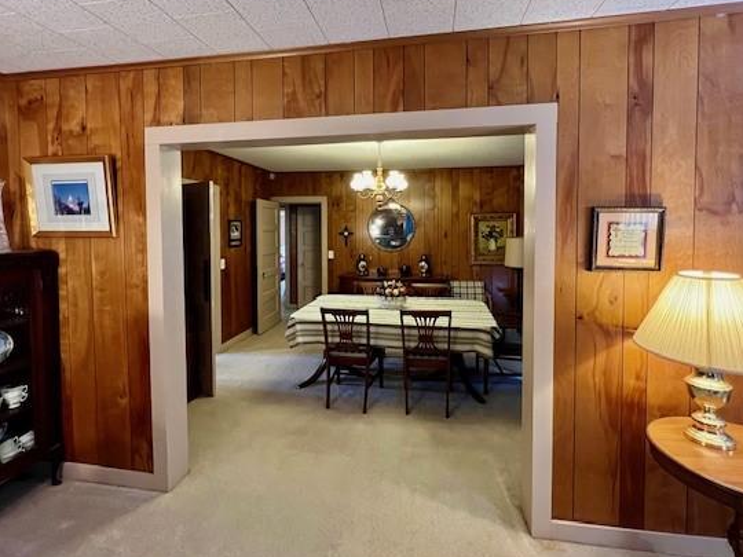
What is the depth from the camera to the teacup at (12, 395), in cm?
209.6
